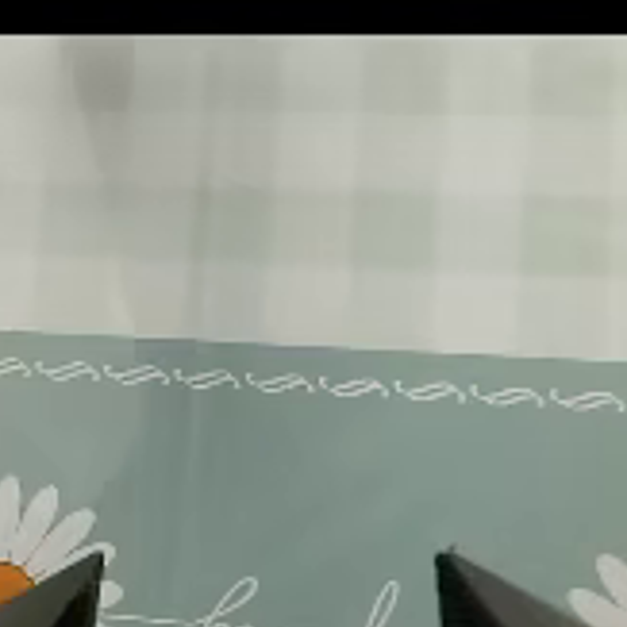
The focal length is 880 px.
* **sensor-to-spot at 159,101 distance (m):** 0.45
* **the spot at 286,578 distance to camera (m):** 0.39
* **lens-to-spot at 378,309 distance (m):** 0.42
